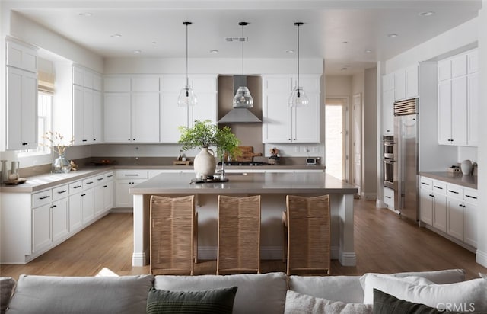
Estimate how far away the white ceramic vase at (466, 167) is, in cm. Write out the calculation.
Edge pixels: (466, 159), (466, 175)
Real size ≈ 22.6 cm
Size in pixels = 175 - 159 = 16 px
Focal length ≈ 430 px
Distance from the camera = focal length * real size / size in pixels = 430 * 22.6 / 16 = 607.4 cm
